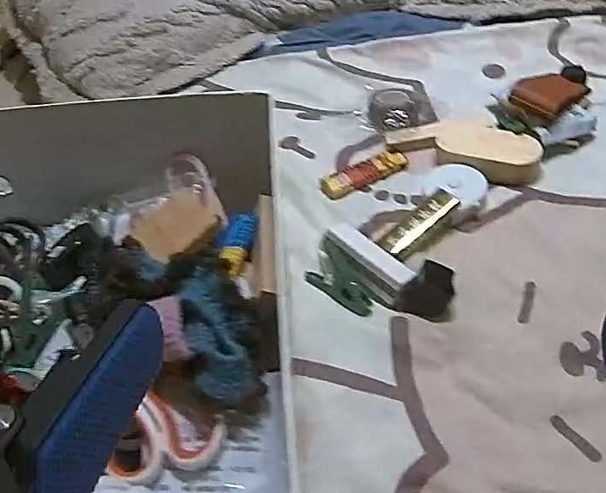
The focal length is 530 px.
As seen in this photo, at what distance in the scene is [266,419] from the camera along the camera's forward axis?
21.9cm

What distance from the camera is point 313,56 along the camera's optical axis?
1.854ft

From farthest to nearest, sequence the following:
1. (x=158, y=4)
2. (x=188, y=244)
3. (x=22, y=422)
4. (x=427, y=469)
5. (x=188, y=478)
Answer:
1. (x=158, y=4)
2. (x=188, y=244)
3. (x=427, y=469)
4. (x=188, y=478)
5. (x=22, y=422)

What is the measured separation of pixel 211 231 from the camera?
291 millimetres

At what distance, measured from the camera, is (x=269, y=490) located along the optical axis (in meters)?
0.202

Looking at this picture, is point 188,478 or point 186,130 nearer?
point 188,478

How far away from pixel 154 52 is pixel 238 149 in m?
0.255

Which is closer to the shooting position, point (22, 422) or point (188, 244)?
point (22, 422)

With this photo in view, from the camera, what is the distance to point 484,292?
336mm

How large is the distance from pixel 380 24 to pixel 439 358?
1.445 feet

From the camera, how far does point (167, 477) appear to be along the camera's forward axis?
0.202 meters

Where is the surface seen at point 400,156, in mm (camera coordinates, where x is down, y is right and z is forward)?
(-77, 84, 442)

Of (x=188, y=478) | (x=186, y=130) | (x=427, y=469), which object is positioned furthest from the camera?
(x=186, y=130)

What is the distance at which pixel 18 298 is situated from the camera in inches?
11.33

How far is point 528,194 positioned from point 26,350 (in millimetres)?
369

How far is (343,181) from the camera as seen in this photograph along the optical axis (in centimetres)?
42.2

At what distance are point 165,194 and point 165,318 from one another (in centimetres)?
14.9

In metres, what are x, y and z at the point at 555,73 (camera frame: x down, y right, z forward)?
(-0.178, 0.266, 0.490)

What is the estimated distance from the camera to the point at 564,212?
36.8 centimetres

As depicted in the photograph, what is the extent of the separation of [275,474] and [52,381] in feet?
0.462

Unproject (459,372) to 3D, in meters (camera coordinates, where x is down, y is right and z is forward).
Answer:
(0.077, 0.089, 0.298)

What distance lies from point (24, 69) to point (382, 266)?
0.626 metres

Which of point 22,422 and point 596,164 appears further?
point 596,164
